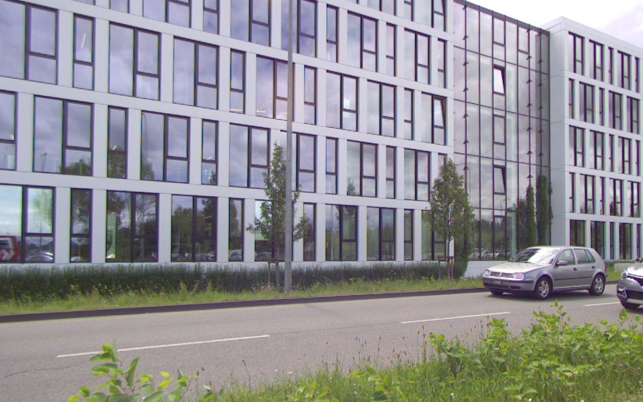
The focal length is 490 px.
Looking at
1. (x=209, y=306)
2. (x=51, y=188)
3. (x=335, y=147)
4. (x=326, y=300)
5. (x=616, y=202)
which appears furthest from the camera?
(x=616, y=202)

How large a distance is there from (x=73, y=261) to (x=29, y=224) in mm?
2123

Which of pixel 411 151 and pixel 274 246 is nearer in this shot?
pixel 274 246

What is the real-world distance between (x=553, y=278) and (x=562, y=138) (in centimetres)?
2772

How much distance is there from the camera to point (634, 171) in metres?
42.8

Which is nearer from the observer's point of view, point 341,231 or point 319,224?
point 319,224

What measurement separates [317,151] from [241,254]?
267 inches

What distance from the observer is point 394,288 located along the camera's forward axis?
13526mm

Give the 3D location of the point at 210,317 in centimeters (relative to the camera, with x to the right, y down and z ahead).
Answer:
(-207, 210, 912)

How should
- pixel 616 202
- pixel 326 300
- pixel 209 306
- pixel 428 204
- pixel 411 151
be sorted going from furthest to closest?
pixel 616 202 → pixel 411 151 → pixel 428 204 → pixel 326 300 → pixel 209 306

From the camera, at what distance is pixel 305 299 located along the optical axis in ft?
38.6

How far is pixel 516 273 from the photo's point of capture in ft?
44.3

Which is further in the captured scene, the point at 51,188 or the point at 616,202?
the point at 616,202

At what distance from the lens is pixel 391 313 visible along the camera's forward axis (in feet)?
31.6

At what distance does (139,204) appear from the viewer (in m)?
27.7

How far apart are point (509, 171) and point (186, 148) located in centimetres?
2424

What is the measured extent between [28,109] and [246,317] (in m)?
16.0

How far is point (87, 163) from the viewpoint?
21.2 metres

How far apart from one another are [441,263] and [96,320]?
76.4 feet

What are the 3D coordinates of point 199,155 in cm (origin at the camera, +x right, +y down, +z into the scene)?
(-575, -201, 2352)

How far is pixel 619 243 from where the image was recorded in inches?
1616

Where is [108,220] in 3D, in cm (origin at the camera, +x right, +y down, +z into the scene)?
(-906, 81, 2113)

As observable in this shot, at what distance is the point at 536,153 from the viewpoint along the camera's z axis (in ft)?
129
